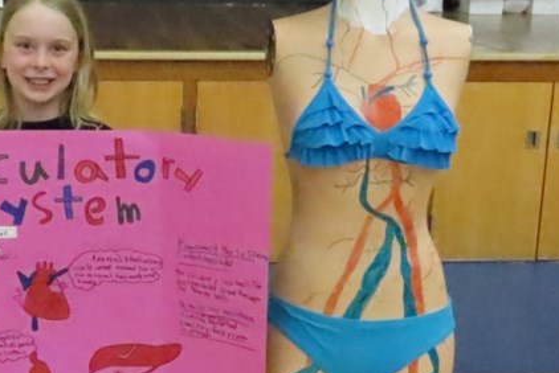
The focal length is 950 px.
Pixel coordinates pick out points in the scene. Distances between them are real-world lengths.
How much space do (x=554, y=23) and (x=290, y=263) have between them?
5050mm

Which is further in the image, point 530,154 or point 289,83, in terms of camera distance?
point 530,154

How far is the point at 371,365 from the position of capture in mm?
1410

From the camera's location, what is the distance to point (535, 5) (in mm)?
6664

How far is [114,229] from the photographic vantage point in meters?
1.26

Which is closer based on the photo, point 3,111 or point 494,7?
point 3,111

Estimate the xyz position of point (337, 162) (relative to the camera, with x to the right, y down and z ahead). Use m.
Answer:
(0.08, -0.04, 1.39)

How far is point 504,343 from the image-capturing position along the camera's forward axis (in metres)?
3.57

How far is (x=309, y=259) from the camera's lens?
1.43m

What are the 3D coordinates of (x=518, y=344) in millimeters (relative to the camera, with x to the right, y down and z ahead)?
(854, 569, 3567)

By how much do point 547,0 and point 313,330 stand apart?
575 cm

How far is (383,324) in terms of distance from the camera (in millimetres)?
1413

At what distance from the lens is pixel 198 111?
4.10 meters

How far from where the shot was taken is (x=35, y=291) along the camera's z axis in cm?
126

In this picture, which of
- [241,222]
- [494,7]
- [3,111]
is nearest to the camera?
[241,222]

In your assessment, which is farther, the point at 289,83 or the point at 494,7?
the point at 494,7

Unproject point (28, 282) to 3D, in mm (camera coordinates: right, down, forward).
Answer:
(-336, 129, 1253)

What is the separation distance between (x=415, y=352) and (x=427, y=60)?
1.41ft

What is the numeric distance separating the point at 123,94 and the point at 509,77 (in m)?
1.65

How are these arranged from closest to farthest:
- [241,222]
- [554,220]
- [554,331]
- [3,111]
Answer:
[241,222] < [3,111] < [554,331] < [554,220]

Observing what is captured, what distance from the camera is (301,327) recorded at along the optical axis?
1415 mm

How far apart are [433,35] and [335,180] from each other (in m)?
0.27

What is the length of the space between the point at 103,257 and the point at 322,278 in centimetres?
33
